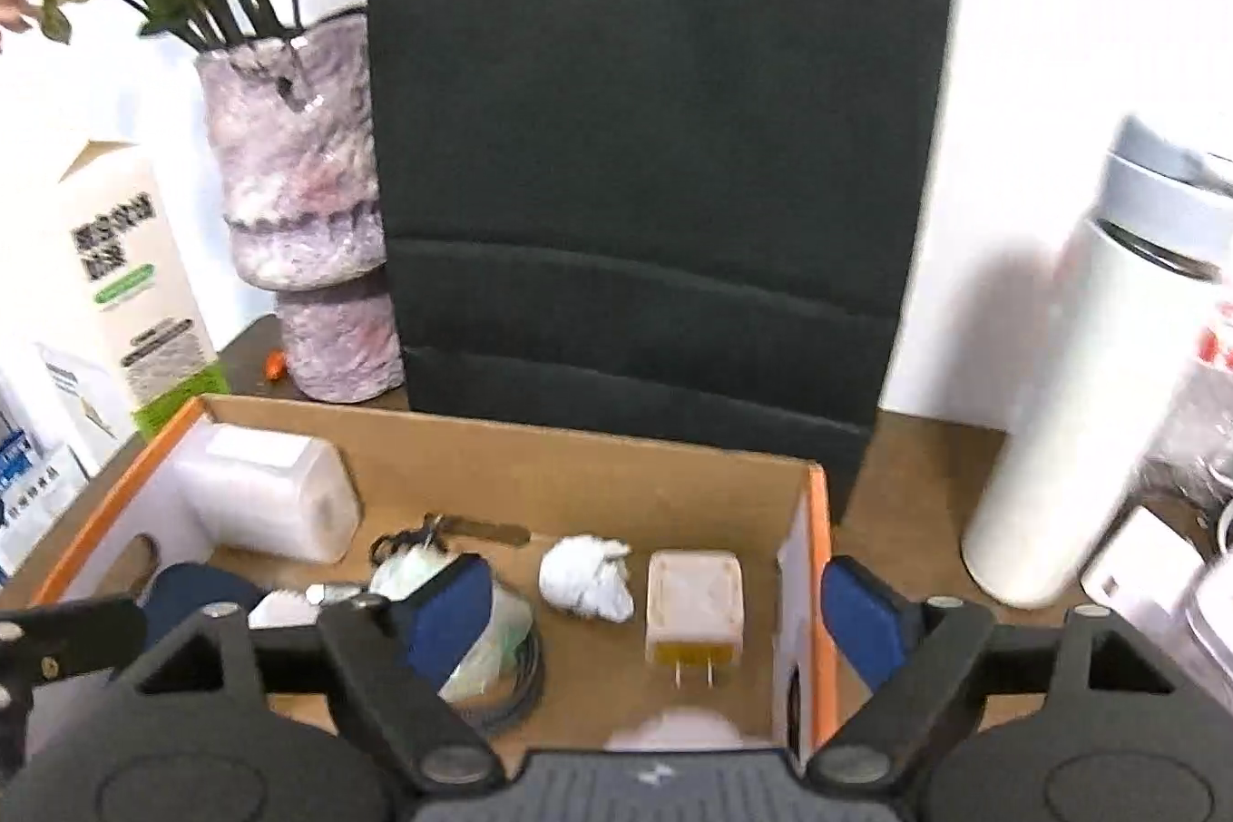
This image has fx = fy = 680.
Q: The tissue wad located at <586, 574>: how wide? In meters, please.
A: roughly 0.040 meters
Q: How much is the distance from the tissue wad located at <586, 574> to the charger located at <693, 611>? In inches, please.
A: Roughly 2.0 inches.
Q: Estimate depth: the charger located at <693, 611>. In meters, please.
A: Estimated at 0.263 meters.
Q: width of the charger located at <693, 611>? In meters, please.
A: roughly 0.039 meters
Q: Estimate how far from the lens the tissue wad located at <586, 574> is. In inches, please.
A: Close to 11.2 inches.
